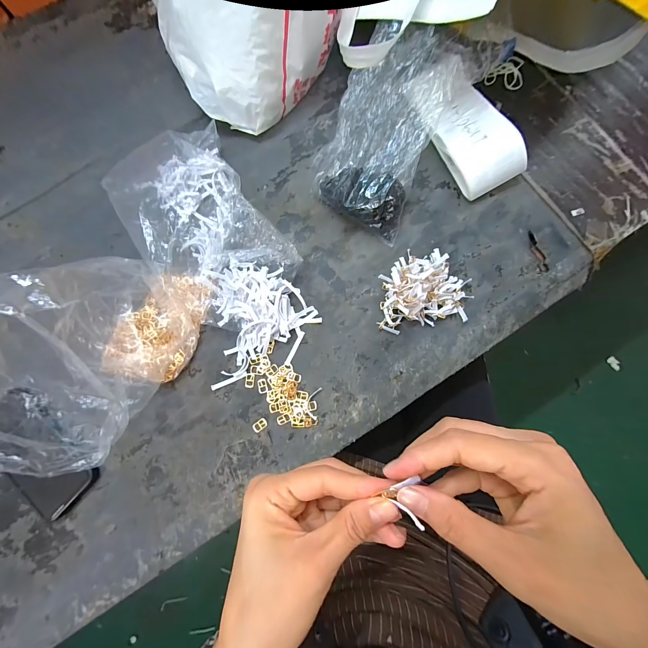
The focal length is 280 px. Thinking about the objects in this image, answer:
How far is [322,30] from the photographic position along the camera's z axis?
0.39 metres

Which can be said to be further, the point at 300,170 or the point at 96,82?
the point at 96,82

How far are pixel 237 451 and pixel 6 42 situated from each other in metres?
0.78

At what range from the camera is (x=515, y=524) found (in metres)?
0.14

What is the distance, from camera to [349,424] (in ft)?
1.18

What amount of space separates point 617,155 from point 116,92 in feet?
2.54

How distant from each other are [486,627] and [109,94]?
0.80 m

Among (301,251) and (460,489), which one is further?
(301,251)

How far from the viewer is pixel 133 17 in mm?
491

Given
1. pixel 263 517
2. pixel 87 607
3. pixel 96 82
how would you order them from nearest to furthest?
pixel 263 517 < pixel 87 607 < pixel 96 82

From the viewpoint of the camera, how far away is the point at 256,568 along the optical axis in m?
0.15

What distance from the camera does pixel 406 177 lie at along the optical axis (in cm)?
36.8

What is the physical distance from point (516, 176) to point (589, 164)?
10.6 cm

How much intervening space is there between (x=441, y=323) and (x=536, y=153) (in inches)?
11.13

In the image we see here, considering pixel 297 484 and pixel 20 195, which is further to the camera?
pixel 20 195

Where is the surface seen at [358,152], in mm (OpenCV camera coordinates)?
(45, -224, 370)

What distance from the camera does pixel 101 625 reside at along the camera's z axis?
1.13m

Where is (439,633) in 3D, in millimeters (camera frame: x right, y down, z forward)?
(113, 301, 275)

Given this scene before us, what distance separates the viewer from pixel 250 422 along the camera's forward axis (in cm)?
36.8

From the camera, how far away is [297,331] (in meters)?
0.38

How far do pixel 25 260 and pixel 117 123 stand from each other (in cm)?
26.0

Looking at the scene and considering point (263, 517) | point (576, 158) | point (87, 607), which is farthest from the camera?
point (576, 158)

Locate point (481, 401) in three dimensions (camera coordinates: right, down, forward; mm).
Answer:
(255, 125, 458)
